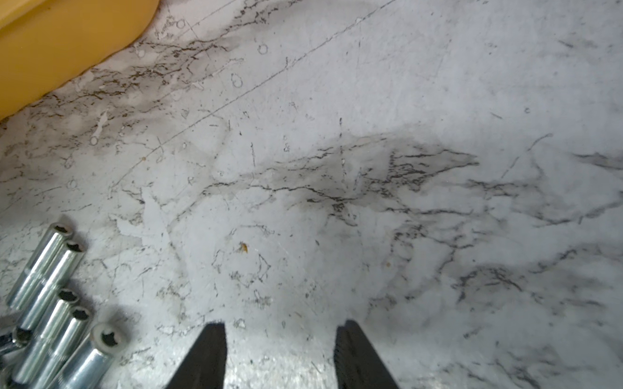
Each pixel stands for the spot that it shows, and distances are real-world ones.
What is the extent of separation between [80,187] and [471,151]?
0.21 meters

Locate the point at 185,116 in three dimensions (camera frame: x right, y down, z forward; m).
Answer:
(-0.072, -0.041, 0.169)

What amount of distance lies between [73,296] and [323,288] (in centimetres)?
13.8

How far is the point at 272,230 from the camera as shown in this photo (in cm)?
16.2

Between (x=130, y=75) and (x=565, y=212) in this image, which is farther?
(x=130, y=75)

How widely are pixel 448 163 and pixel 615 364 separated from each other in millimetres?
99

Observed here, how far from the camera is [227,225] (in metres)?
0.16

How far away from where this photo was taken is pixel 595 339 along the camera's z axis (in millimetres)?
149

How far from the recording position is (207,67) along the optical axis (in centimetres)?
16.9

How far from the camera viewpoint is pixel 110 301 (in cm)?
16.8

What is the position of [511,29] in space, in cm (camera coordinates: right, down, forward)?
(9.7, -7.6, 15.8)

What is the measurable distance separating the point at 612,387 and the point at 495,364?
43mm

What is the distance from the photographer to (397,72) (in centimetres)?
16.2

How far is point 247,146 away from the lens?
0.544ft

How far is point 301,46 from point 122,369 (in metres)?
0.19

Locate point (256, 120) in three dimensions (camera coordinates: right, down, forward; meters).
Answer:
(-0.030, -0.038, 0.166)

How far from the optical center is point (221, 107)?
16.8cm

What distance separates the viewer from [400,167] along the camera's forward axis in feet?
0.52

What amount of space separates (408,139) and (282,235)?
0.08 metres
